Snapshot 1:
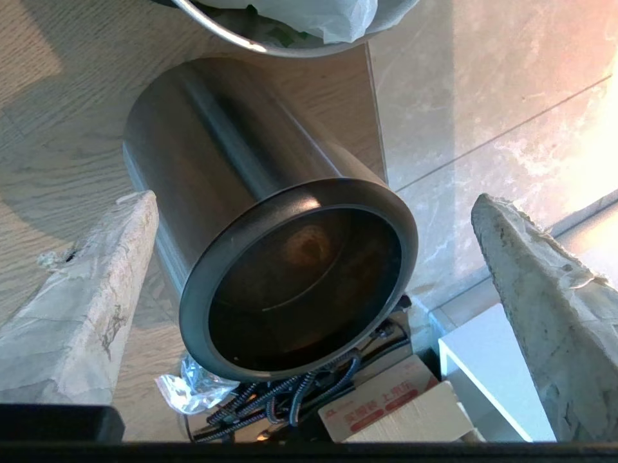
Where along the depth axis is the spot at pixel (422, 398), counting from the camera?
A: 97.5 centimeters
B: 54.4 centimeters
A: 97.5 centimeters
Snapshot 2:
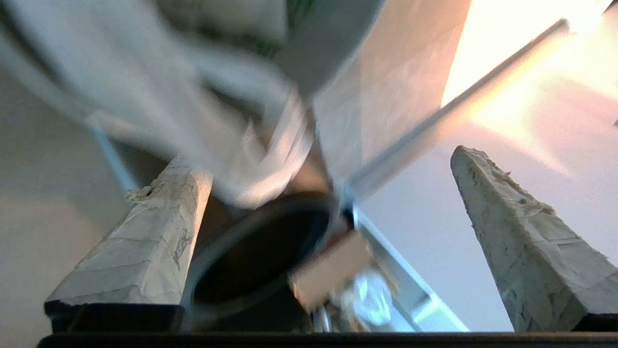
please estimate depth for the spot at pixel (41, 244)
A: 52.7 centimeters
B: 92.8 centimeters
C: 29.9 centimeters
A: 52.7 centimeters
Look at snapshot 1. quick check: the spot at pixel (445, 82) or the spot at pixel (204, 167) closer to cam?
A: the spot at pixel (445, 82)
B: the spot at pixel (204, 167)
B: the spot at pixel (204, 167)
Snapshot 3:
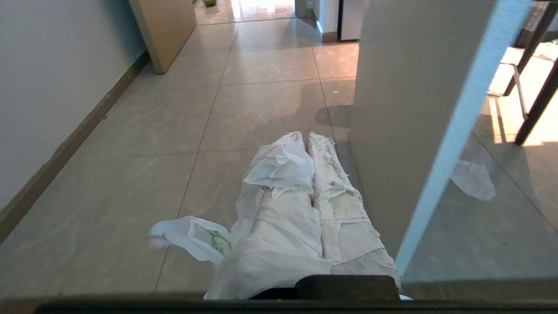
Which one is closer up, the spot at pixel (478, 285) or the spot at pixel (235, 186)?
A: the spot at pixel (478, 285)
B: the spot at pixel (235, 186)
A: the spot at pixel (478, 285)
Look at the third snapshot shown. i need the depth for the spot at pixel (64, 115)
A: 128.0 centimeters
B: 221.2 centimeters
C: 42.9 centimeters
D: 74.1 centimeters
A: 128.0 centimeters
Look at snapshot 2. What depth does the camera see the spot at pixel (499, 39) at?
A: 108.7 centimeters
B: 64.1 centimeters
A: 108.7 centimeters
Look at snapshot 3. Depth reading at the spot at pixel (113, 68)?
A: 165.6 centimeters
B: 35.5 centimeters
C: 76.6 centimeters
A: 165.6 centimeters
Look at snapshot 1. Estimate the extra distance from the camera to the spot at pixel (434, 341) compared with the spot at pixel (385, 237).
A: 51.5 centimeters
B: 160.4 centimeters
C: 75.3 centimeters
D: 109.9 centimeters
C: 75.3 centimeters
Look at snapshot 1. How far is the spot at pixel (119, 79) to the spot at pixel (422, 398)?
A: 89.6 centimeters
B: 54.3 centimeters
A: 89.6 centimeters
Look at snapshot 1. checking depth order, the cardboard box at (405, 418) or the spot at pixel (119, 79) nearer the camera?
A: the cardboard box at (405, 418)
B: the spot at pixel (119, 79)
B: the spot at pixel (119, 79)
